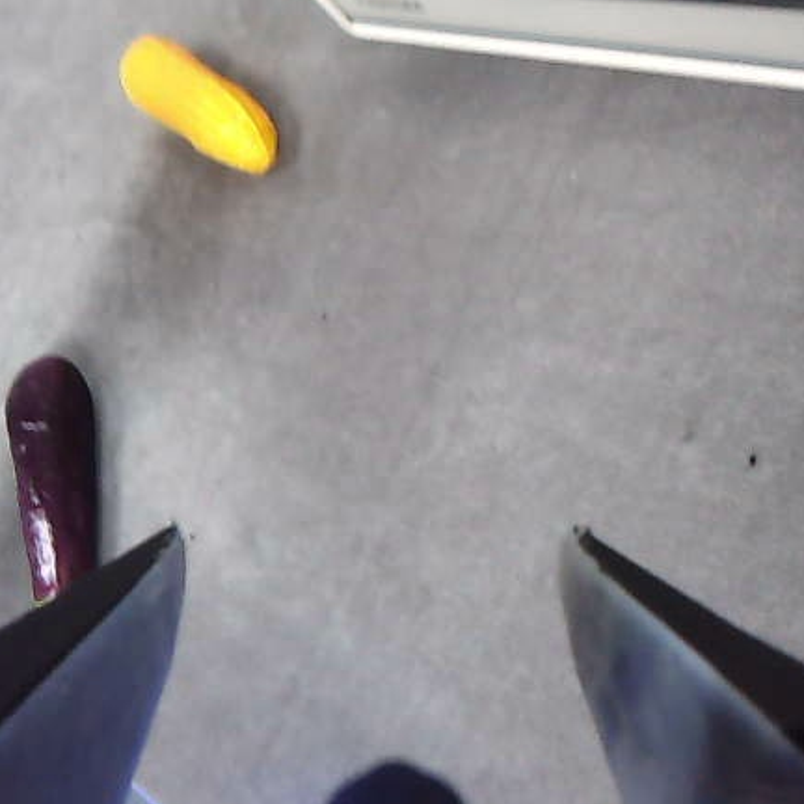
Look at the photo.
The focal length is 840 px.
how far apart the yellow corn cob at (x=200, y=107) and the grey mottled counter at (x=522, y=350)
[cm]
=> 23.1 cm
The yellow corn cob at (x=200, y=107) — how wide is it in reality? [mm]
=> 40 mm
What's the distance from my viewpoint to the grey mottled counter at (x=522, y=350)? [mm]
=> 367 mm
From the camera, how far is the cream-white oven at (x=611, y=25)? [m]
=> 0.328 m
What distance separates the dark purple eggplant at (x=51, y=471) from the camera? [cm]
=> 45.7 cm
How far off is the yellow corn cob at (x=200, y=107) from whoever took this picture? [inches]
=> 18.1 in
